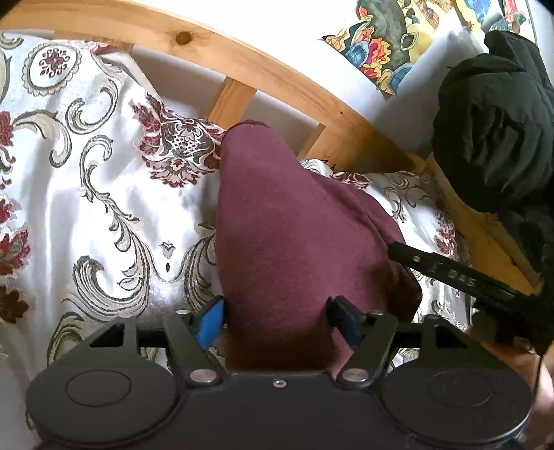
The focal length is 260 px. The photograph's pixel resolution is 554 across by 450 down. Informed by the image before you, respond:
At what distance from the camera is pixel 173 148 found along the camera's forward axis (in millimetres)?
270

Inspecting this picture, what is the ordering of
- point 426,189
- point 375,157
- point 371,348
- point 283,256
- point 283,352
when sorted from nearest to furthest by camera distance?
point 371,348 < point 283,352 < point 283,256 < point 426,189 < point 375,157

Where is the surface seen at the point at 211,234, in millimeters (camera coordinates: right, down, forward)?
(-60, -4, 224)

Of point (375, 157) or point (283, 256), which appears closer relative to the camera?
point (283, 256)

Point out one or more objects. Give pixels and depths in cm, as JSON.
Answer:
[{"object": "satin bedspread", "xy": [104, 194], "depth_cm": 18.9}]

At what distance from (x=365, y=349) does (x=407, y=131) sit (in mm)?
675

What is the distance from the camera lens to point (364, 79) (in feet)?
1.441

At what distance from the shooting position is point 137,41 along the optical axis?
0.669ft

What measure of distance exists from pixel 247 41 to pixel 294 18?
0.301 ft

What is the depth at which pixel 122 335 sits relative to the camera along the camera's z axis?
0.080 meters

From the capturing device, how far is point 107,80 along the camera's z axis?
189 mm

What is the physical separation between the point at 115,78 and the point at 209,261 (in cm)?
22.7

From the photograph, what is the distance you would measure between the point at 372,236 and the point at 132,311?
0.715 feet

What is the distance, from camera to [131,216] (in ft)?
0.643

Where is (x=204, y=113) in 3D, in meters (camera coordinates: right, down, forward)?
(-0.108, -0.179, 0.328)

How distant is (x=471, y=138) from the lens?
28.0 cm

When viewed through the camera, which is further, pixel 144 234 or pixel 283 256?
pixel 144 234

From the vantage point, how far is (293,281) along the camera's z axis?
0.143 metres
